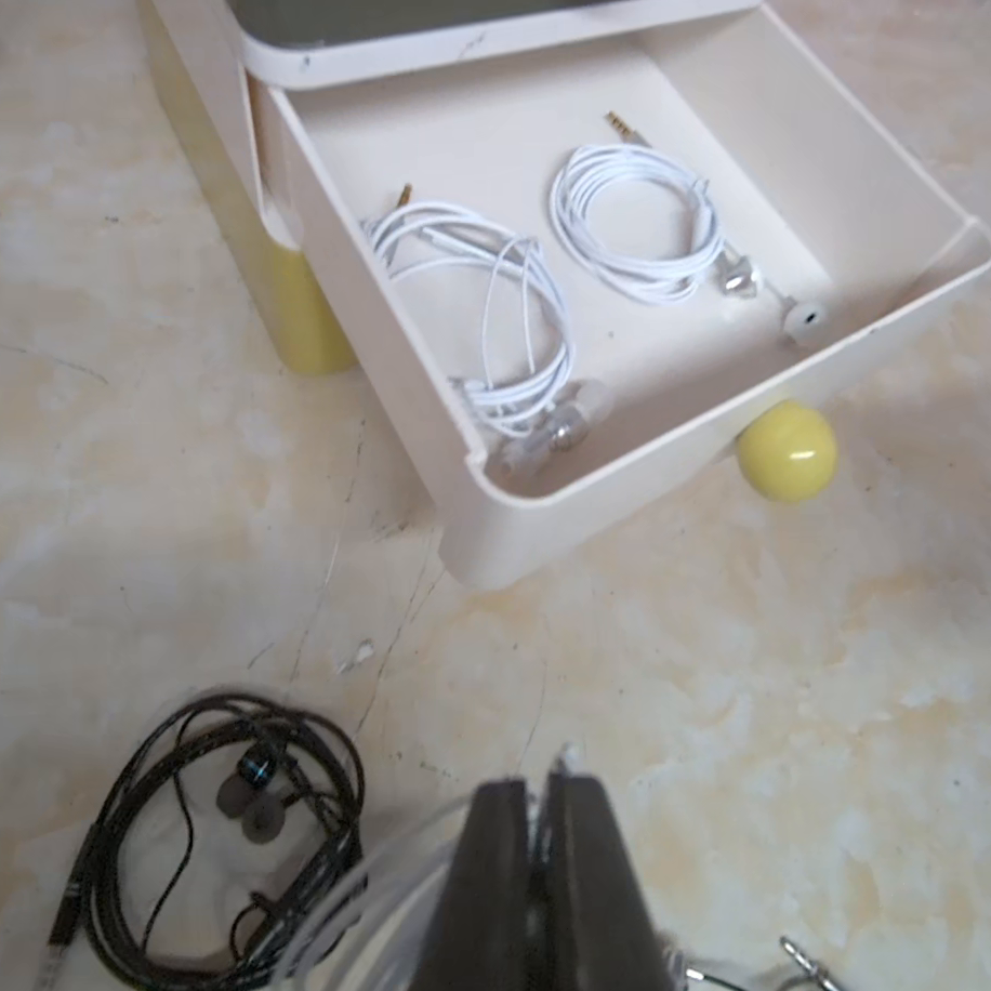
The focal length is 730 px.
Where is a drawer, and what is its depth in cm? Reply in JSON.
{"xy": [850, 230], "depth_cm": 28.5}
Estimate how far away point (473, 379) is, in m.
0.229
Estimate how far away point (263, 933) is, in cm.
21.1
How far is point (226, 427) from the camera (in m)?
0.295
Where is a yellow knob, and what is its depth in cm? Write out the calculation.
Pixel: (785, 447)
Edges: (751, 486), (827, 421)
Span in the image = √((827 − 751)² + (486 − 421)²) = 100 px
Actual span ≈ 2.8 cm
Distance from the camera = focal length × actual span ÷ span in the image = 730 × 2.8 ÷ 100 = 20.4 cm
